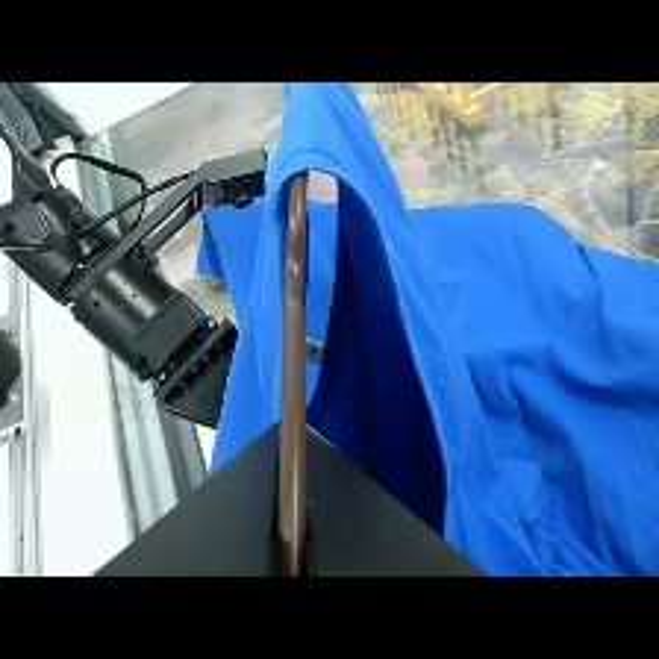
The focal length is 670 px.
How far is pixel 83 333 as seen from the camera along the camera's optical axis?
750 mm

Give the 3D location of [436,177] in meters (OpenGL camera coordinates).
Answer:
(0.156, 0.194, -0.700)

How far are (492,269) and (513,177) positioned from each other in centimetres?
12.6

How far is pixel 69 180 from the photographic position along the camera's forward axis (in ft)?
3.303

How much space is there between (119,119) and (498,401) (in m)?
0.844

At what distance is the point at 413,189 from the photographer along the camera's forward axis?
70.2 cm

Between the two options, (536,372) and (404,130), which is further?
(404,130)

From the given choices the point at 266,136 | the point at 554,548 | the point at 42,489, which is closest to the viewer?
the point at 554,548

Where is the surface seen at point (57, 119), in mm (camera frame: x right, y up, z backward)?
(-362, 389, -1069)

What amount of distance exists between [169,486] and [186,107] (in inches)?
26.38

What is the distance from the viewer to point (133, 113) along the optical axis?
109.4 cm

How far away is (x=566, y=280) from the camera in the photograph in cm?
55.4

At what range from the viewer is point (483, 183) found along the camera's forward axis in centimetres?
66.9

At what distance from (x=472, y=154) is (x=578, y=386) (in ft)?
1.042

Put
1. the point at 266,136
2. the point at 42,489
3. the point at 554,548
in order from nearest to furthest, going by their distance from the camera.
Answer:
the point at 554,548, the point at 42,489, the point at 266,136

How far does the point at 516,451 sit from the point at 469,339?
4.17 inches

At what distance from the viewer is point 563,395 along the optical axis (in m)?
0.492

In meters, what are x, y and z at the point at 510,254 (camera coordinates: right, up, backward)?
(0.197, 0.097, -0.593)

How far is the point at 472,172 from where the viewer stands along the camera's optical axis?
68.6 cm

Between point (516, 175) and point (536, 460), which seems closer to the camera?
point (536, 460)

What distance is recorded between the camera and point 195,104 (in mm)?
1021

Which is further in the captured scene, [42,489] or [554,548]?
[42,489]

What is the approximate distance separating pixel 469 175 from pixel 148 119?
0.570 meters
